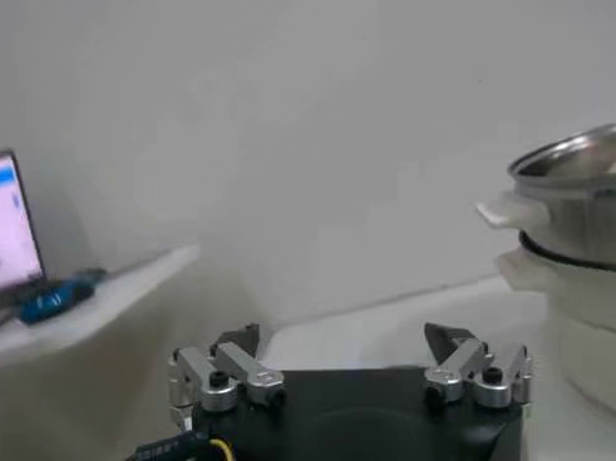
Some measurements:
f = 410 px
which farther the spot at x=542, y=281 or the spot at x=336, y=378: spot at x=542, y=281
which farther the spot at x=350, y=85 or the spot at x=52, y=179: spot at x=52, y=179
which farther the spot at x=55, y=107 or the spot at x=358, y=95: spot at x=55, y=107
depth of the spot at x=310, y=296 (cm): 76.7
the spot at x=310, y=296 → the spot at x=542, y=281 length (cm): 46.7
measured distance the spot at x=350, y=85 to the spot at x=358, y=95 (cm): 2.0
Euclidean distance the spot at x=55, y=107 to the spot at x=52, y=179 (cm): 13.8
